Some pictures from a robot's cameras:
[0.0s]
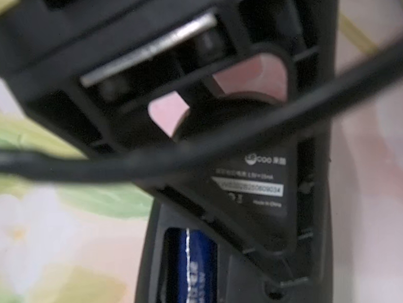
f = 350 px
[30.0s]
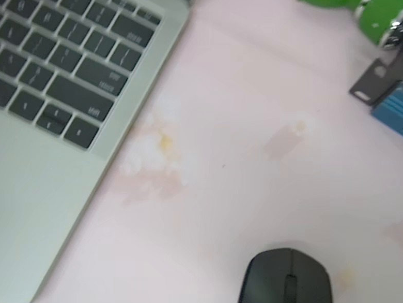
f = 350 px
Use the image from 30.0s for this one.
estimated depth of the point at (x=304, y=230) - 9in
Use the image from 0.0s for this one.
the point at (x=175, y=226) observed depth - 4in
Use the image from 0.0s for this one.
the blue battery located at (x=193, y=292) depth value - 4in
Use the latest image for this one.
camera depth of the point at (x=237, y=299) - 9in
